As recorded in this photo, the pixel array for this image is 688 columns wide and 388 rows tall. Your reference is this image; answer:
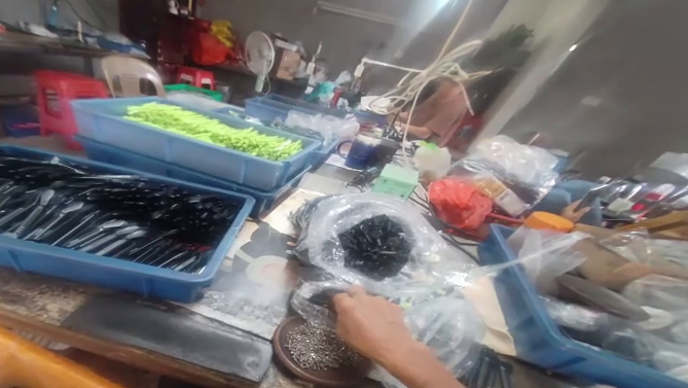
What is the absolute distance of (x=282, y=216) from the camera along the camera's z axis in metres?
0.67

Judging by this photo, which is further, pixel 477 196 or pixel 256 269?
pixel 477 196

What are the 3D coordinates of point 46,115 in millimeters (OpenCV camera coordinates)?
(-1892, -682, 1987)

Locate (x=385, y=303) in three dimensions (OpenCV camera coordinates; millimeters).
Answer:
(47, 154, 337)

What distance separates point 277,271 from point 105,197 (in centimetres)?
28.6

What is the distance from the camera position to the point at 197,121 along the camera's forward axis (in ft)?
2.45

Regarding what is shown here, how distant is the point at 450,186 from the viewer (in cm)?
106.7

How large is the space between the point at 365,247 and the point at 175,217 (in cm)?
30.1

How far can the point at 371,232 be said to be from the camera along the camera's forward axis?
1.859 feet

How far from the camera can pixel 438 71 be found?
0.89 meters

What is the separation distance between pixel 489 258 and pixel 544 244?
0.19m

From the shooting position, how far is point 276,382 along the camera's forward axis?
271 millimetres

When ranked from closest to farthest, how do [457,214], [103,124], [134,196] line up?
1. [134,196]
2. [103,124]
3. [457,214]

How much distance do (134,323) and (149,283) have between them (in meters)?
0.06

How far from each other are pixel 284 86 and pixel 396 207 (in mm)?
4414

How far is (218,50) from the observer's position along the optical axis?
13.596 ft

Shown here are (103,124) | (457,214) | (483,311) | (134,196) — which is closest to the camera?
(134,196)

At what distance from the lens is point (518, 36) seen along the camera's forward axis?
19.213 feet

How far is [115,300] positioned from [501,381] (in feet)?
1.60

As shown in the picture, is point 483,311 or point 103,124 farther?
point 103,124

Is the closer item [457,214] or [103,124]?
[103,124]

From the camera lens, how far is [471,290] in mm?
528

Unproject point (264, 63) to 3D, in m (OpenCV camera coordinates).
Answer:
(-0.837, -1.658, 3.698)
